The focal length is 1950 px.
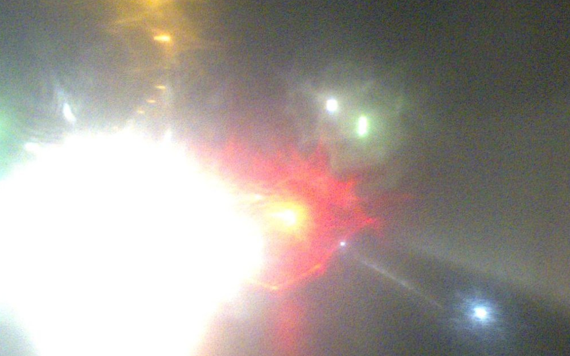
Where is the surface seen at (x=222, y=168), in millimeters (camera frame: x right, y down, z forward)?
(-930, -138, 29006)

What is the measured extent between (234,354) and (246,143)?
3.11 metres

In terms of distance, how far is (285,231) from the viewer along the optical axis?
28.9 meters

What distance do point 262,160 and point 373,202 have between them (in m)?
1.77

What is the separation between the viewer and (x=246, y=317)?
95.0ft

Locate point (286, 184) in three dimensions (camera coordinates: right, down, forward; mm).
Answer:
(25, 98, 28901)

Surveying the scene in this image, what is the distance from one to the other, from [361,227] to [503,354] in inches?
439

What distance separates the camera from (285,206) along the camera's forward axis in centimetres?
2894

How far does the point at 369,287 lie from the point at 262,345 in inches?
70.5

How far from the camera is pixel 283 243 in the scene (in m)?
28.9

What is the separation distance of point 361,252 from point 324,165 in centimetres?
139

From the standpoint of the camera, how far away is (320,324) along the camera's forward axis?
29017 mm

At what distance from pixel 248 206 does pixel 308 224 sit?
37.3 inches

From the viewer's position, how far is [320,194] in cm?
2889

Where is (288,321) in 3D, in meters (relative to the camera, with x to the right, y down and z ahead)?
(0.05, 2.10, 28.81)

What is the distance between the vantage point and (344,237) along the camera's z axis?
28.9 m

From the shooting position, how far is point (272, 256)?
28.9m

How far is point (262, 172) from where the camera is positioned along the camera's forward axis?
29.0 m
